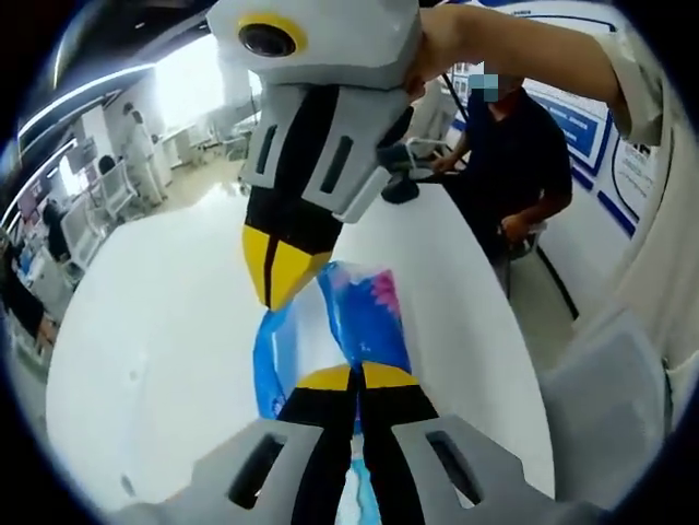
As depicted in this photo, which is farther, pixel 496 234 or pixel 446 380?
pixel 496 234

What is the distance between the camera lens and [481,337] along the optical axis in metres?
0.261

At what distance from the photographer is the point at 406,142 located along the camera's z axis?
4.253ft

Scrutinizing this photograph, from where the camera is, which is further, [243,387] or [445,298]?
[445,298]

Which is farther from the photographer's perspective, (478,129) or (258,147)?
(478,129)

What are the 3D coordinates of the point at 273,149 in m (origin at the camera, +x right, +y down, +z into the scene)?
(-0.042, -0.056, 0.101)

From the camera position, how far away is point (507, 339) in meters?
0.253

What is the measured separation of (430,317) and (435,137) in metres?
1.438

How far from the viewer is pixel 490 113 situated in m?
0.610

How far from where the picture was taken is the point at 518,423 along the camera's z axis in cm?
17.1

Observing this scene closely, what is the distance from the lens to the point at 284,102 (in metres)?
0.093

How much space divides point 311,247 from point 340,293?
41mm

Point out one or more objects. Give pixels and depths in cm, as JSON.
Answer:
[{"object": "blue soft pack", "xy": [366, 312], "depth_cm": 13.7}]

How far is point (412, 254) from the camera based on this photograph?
369 millimetres

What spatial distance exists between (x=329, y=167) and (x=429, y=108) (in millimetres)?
1492

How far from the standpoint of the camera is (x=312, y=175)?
0.316 ft

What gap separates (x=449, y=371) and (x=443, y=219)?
0.300 metres

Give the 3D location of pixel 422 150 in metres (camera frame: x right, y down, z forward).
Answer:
(0.417, -0.717, 1.341)
